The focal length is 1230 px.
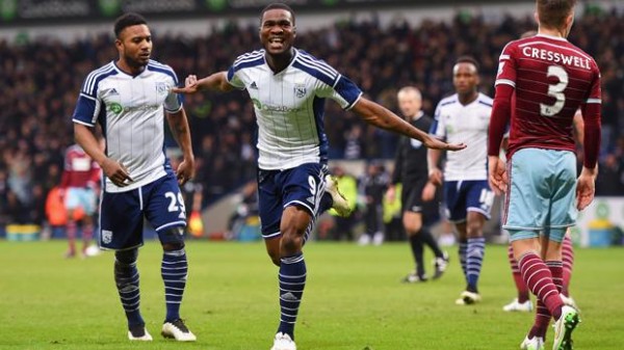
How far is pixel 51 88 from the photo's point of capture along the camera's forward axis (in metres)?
42.9

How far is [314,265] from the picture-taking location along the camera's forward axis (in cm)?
2112

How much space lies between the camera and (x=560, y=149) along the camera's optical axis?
846cm

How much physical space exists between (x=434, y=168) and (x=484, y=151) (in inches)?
24.9

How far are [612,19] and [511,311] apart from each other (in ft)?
79.4

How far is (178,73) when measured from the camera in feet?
138

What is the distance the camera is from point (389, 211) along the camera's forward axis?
3127 cm

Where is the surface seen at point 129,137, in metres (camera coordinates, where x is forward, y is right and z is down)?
(10.03, -1.49, -0.31)

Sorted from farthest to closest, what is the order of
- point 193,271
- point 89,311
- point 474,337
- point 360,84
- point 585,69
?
1. point 360,84
2. point 193,271
3. point 89,311
4. point 474,337
5. point 585,69

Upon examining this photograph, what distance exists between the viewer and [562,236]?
28.5ft

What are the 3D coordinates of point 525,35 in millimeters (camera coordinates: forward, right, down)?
(10664, 1855, -1210)

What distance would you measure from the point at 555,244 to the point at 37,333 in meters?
4.41

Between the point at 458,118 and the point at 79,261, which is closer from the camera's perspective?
the point at 458,118

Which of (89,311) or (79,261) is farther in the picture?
(79,261)

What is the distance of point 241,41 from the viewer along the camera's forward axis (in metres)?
41.5

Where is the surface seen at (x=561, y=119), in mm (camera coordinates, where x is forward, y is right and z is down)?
(8484, 1720, -381)

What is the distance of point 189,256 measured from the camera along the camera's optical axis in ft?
81.4

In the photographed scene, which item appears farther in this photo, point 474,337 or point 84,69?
point 84,69

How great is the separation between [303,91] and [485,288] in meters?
7.48

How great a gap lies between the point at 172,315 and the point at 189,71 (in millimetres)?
32151

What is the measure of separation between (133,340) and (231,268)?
1057 cm

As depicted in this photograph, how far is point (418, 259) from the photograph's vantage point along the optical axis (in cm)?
1709

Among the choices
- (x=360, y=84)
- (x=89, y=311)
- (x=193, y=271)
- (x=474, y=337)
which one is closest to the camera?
(x=474, y=337)
